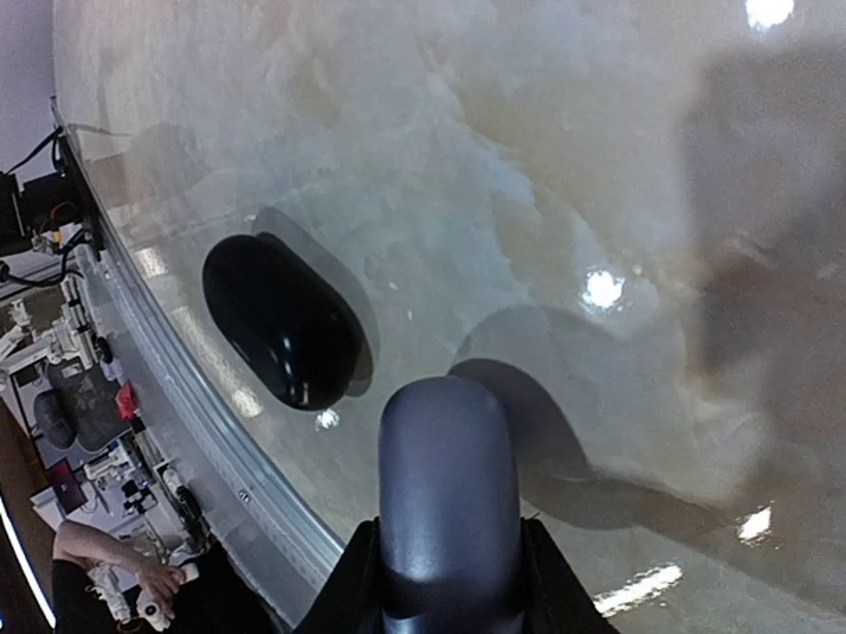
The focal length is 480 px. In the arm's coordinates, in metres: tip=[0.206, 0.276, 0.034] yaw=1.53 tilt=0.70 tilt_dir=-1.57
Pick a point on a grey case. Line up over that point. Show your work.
Grey case: pixel (448, 476)
Going straight down, the gripper lands at: (520, 473)
Offset right in the picture ~ 0.003 m
Offset up in the picture ~ 0.026 m
Picture right, in the arm's axes = (cos(yaw), sin(yaw)) = (cos(1.53), sin(1.53)) = (0.041, 0.999)
Picture up, in the arm's axes = (-sin(yaw), cos(yaw)) = (-0.999, 0.041)
Move = offset right * picture right + offset up * picture up = 0.003 * (0.041, 0.999) + 0.026 * (-0.999, 0.041) = (-0.026, 0.004) m
New position = tip + move = (0.206, 0.276) + (-0.026, 0.004) = (0.180, 0.280) m
Distance to move = sqrt((-0.026)**2 + 0.004**2) = 0.026 m
Lined up before the move (within 0.02 m)? 0.026 >= 0.02, so no
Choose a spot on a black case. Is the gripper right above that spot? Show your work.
Black case: pixel (285, 321)
Going straight down, the gripper lands at: (520, 473)
Offset right in the picture ~ -0.062 m
Offset up in the picture ~ 0.029 m
Picture right, in the arm's axes = (cos(yaw), sin(yaw)) = (cos(1.53), sin(1.53)) = (0.041, 0.999)
Picture up, in the arm's axes = (-sin(yaw), cos(yaw)) = (-0.999, 0.041)
Move = offset right * picture right + offset up * picture up = -0.062 * (0.041, 0.999) + 0.029 * (-0.999, 0.041) = (-0.032, -0.061) m
New position = tip + move = (0.206, 0.276) + (-0.032, -0.061) = (0.174, 0.215) m
Distance to move = sqrt((-0.032)**2 + (-0.061)**2) = 0.069 m
Lined up (within 0.02 m)? 0.069 >= 0.02, so no
